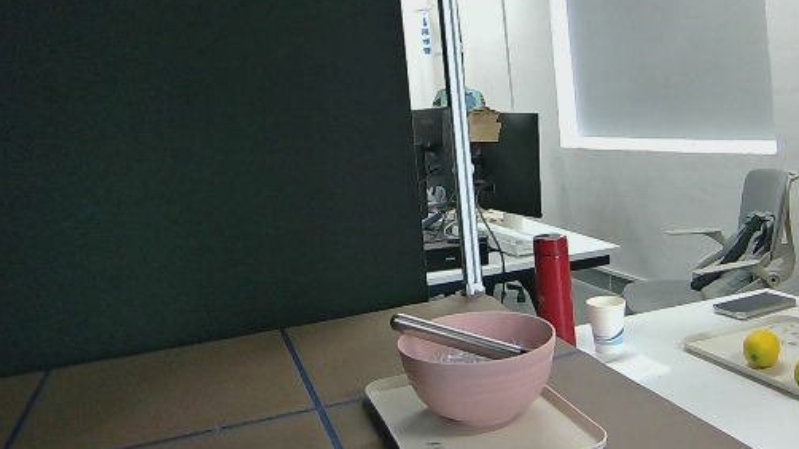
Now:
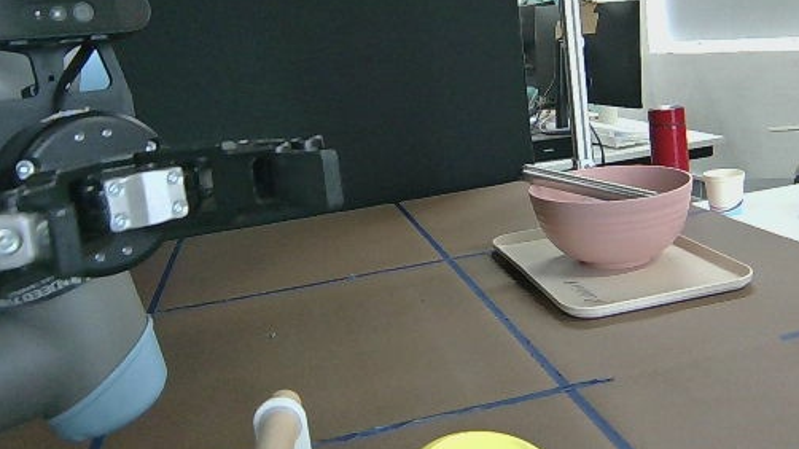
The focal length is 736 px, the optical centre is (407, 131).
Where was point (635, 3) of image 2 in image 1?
[535, 115]
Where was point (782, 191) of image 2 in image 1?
[665, 314]
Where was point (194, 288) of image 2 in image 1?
[48, 441]
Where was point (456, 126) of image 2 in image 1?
[346, 248]
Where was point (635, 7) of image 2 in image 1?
[535, 118]
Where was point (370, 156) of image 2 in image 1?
[256, 280]
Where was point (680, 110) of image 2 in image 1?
[561, 240]
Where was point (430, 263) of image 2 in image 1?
[300, 413]
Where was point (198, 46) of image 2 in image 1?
[79, 168]
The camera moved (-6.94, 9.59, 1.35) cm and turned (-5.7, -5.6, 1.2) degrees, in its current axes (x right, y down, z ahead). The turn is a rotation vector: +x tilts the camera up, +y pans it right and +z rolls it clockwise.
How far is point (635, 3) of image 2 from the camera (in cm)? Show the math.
Match in image 1: (535, 115)
Lens distortion: small
Corrected for the turn = (535, 115) rotated by (5.7, 5.6, -1.2) degrees = (611, 37)
Parallax in y = 37 - 3 = 34 px
Pixels from centre = 37 - 131 = -94 px
Depth = (focal length * move down - pixels from centre * move ahead) / parallax = (736 * 9.59 - (-94) * 1.35) / 34 = (7058.24 - (-126.9)) / 34 = 7185.14 / 34 = 211.3 cm
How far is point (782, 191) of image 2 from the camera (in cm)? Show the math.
Match in image 1: (665, 314)
Lens distortion: small
Corrected for the turn = (665, 314) rotated by (5.7, 5.6, -1.2) degrees = (746, 237)
Parallax in y = 237 - 191 = 46 px
Pixels from centre = 237 - 131 = 106 px
Depth = (focal length * move down - pixels from centre * move ahead) / parallax = (736 * 9.59 - 106 * 1.35) / 46 = (7058.24 - 143.1) / 46 = 6915.14 / 46 = 150.3 cm
